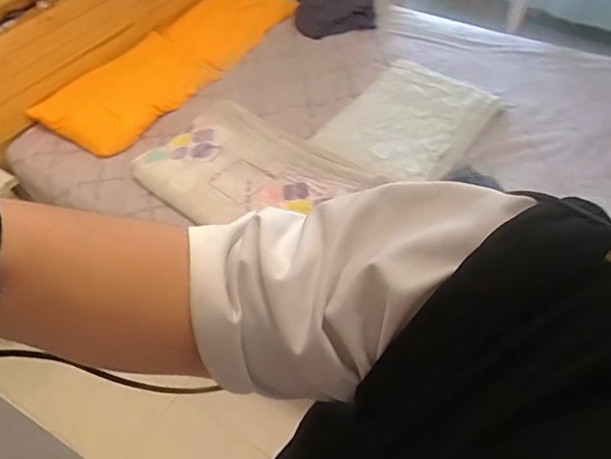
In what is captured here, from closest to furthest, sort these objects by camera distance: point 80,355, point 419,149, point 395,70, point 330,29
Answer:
point 80,355
point 419,149
point 395,70
point 330,29

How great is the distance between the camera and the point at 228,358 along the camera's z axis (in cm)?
32.8

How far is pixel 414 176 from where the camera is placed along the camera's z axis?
5.120ft

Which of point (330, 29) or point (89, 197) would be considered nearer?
point (89, 197)

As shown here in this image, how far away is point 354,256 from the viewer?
0.309 m

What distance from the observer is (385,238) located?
308 mm

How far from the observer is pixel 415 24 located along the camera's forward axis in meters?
2.199

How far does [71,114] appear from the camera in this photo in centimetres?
180.6

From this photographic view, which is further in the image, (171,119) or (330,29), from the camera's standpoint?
(330,29)

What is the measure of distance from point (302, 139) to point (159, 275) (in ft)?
4.910

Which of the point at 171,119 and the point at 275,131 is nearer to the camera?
the point at 275,131

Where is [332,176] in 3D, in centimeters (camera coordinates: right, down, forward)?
(8.9, -17.4, 158.6)

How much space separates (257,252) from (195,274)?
4.3 cm

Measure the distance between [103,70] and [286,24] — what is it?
87.6cm

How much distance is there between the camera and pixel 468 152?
5.670 ft

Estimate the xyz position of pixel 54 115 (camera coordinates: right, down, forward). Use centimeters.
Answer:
(-92.2, -42.0, 179.0)

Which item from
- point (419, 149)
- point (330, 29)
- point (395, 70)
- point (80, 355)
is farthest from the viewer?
point (330, 29)

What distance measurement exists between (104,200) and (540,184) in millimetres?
1488

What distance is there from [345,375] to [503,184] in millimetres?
1530

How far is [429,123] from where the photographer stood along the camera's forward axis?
1738mm

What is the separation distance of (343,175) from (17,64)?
1193 mm

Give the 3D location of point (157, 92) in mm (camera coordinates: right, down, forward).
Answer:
(-590, -544, 1938)

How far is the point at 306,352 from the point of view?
0.298m
